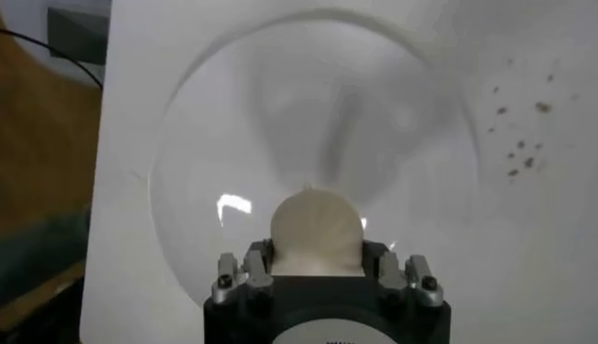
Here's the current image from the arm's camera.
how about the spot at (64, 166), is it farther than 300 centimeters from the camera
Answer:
No
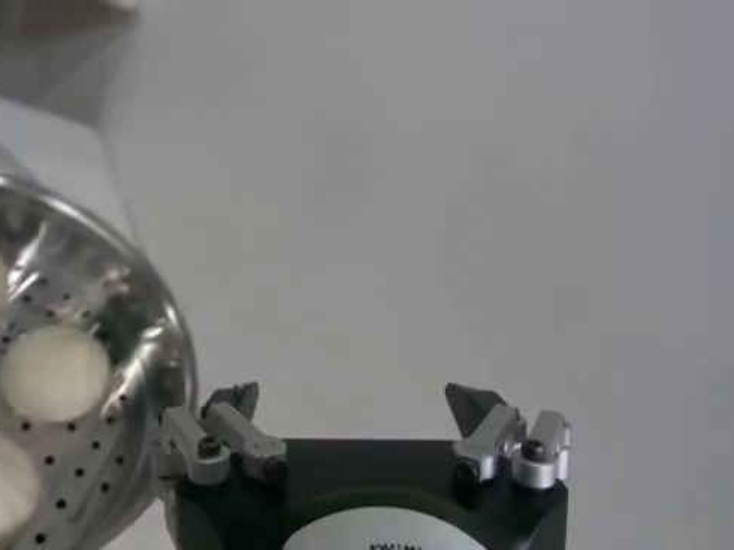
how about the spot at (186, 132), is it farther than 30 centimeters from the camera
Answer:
Yes
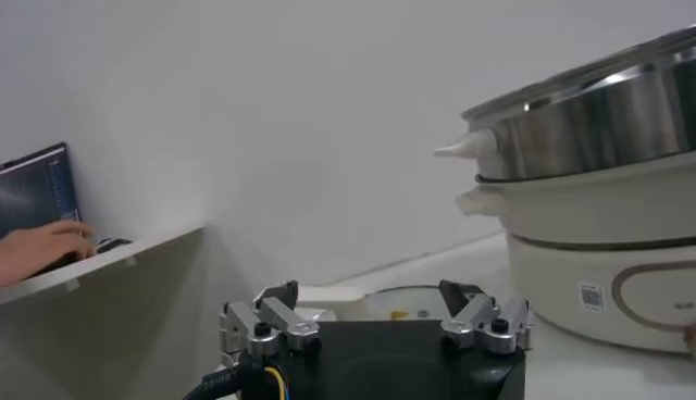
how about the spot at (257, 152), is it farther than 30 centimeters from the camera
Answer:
Yes
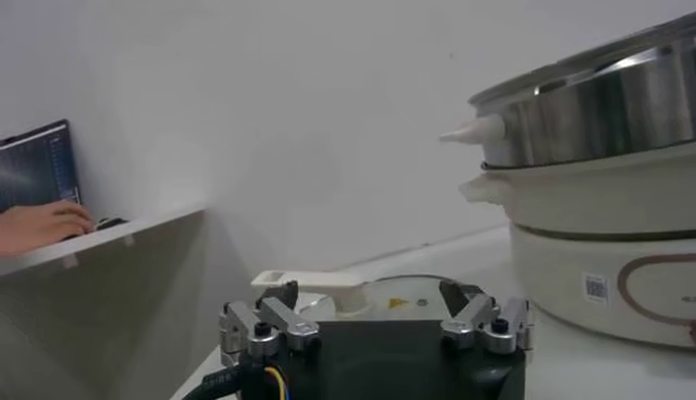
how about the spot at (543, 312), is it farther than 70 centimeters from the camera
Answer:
No
